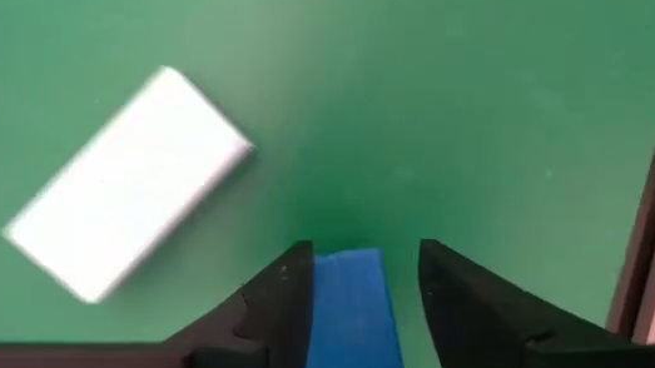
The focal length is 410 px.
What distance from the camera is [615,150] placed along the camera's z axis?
0.130 m

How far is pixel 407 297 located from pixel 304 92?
71 millimetres

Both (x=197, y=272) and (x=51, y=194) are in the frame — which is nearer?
(x=51, y=194)

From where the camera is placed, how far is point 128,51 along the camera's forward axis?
0.115 meters

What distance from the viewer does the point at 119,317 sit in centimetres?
12.1

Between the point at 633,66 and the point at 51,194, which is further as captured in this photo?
the point at 633,66

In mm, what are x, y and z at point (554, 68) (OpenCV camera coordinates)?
(70, -36, 126)

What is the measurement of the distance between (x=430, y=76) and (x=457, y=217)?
4.4 centimetres

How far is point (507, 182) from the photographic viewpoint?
0.128 metres

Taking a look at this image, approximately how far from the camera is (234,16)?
0.117 meters

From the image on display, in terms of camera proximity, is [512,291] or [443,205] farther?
[443,205]

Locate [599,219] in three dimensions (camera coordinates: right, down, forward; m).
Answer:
(0.089, 0.012, 0.132)

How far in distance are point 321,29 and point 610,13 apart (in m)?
0.090

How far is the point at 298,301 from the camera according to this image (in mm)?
81

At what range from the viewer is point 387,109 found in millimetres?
123

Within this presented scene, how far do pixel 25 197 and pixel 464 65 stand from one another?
13.5 cm

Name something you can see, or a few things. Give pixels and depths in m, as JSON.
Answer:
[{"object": "blue block", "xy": [355, 326], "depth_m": 0.099}, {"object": "mint bar", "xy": [124, 203], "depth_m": 0.101}]

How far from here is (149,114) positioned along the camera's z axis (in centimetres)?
10.0
